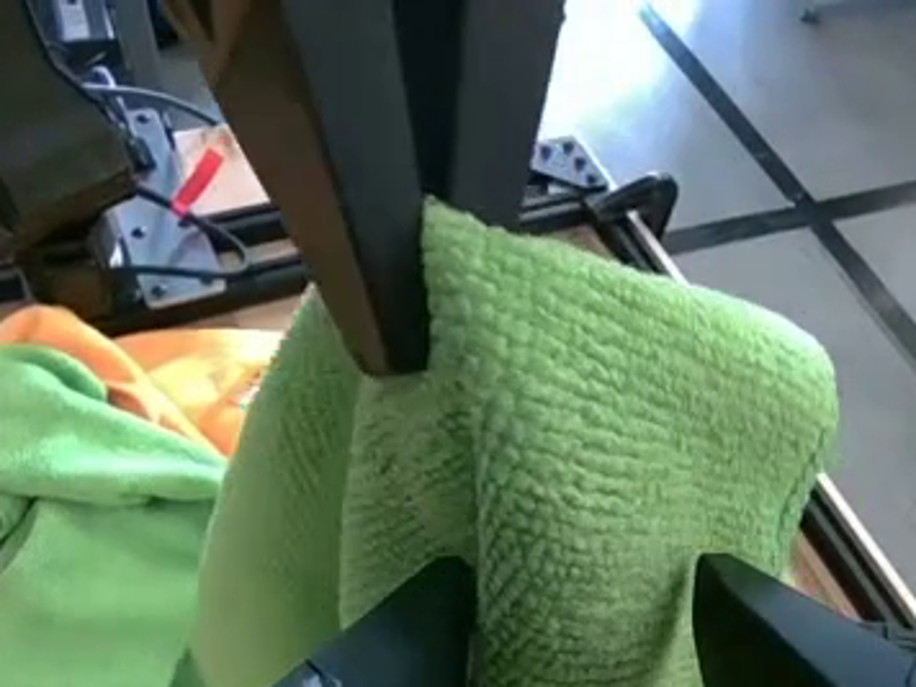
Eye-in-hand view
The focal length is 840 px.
State the lateral offset of the green towel @ 598,446 with respect to the gripper tips. Report lengths in mm.
-> Left 2 millimeters
